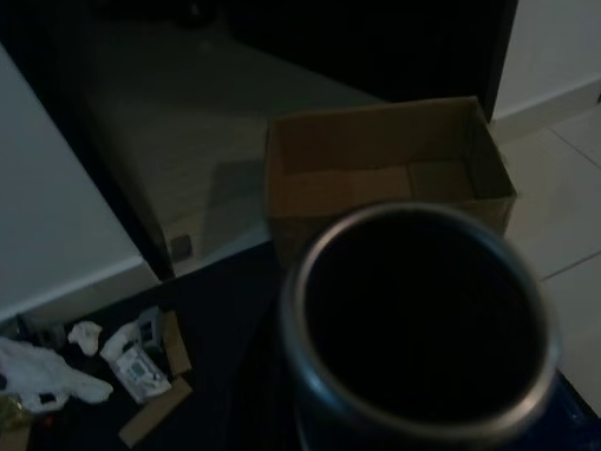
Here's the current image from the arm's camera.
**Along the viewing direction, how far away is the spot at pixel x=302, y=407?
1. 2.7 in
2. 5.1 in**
1. 2.7 in

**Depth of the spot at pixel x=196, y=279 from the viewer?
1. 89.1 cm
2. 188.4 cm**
1. 89.1 cm

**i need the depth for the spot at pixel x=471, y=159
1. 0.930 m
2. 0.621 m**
1. 0.930 m

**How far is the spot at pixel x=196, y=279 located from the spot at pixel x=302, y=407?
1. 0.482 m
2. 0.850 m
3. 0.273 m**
2. 0.850 m

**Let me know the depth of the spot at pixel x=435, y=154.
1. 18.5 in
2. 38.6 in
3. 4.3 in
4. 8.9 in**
2. 38.6 in

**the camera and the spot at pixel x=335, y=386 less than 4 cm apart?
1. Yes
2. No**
2. No

